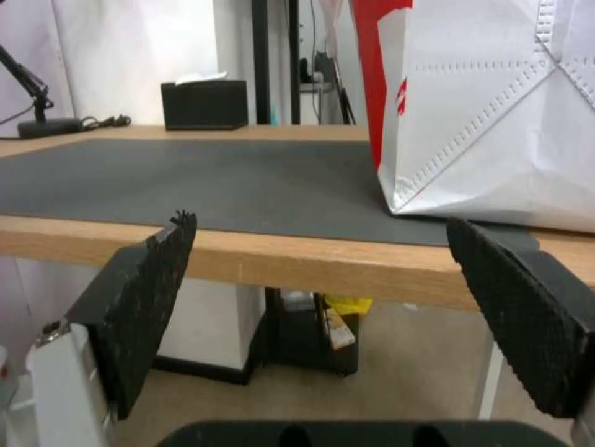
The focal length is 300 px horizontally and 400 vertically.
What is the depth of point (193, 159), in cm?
48.8
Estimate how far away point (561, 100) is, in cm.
20.2
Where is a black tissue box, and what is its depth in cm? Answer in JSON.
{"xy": [209, 104], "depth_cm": 77.3}
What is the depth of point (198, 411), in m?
1.054
